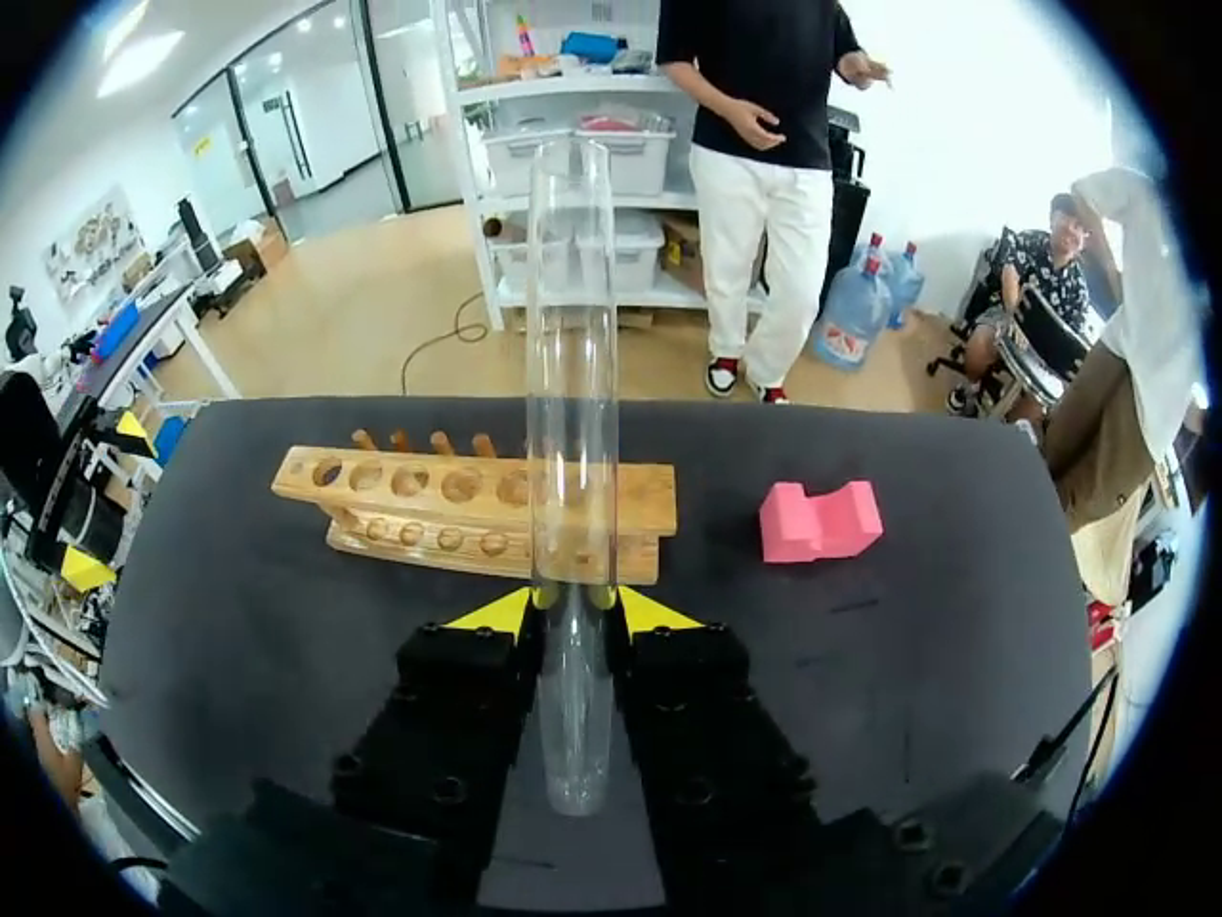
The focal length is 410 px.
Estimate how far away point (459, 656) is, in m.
0.07
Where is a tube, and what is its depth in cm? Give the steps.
Pixel: (569, 297)
Edges: (529, 476), (615, 476)
Apparent size = 615 - 529 = 86 px
True size ≈ 2.0 cm
Distance = focal length * true size / apparent size = 410 * 2.0 / 86 = 9.5 cm
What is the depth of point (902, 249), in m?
1.41
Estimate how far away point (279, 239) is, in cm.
251.7
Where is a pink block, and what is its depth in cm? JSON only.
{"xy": [837, 524], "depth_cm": 23.4}
